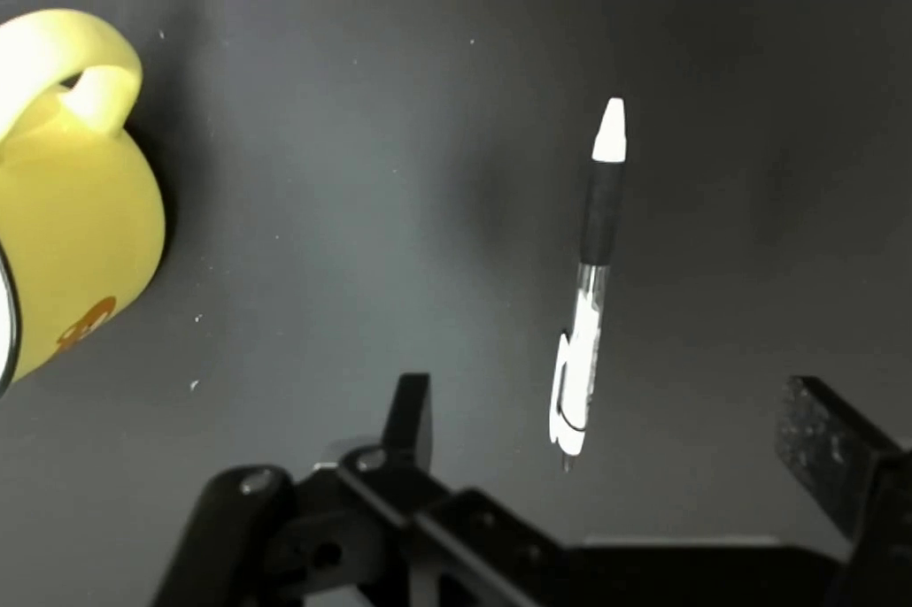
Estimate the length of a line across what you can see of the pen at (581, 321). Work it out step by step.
Physical size ~ 13.8 cm
Edges: (563, 454), (614, 97)
Size in the image = sqrt((614 - 563)**2 + (454 - 97)**2) = 361 px
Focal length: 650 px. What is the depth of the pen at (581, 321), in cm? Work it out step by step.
Distance from the camera = focal length * physical size / size in the image = 650 * 13.8 / 361 = 24.8 cm
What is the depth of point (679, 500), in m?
0.278
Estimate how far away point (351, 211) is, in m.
0.232
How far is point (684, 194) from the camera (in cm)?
22.7
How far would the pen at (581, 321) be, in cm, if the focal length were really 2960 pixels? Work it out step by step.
Distance from the camera = focal length * physical size / size in the image = 2960 * 13.8 / 361 = 113.2 cm
